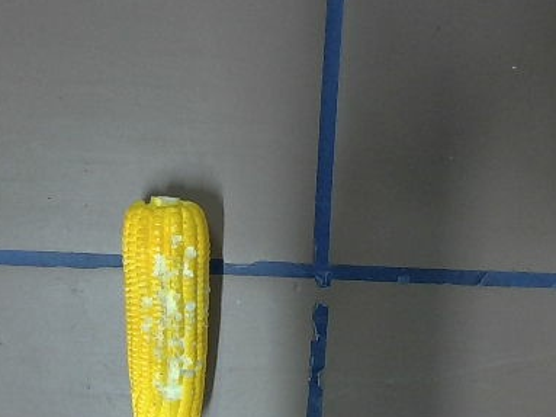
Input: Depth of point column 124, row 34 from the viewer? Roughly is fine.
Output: 42 centimeters.
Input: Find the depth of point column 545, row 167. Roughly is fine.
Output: 43 centimeters.
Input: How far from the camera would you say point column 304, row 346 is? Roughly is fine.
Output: 45 centimeters.
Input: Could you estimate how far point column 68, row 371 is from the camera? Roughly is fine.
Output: 45 centimeters.
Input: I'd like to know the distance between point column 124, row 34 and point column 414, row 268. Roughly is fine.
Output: 24 centimeters.
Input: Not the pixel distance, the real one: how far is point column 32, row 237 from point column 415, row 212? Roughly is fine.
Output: 25 centimeters.
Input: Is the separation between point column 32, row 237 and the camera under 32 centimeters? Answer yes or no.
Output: No.
